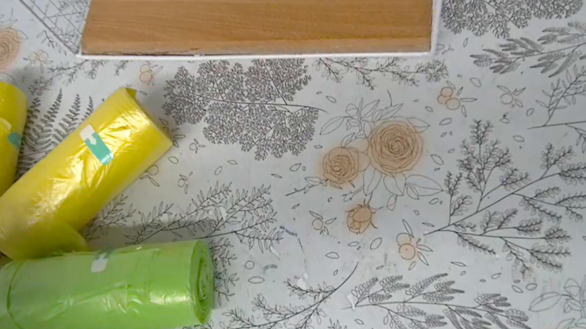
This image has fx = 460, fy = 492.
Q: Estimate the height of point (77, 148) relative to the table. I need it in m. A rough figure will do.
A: Its height is 0.05 m.
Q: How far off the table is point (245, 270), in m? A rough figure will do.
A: It's 0.00 m up.
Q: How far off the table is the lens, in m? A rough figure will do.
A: It's 0.31 m up.
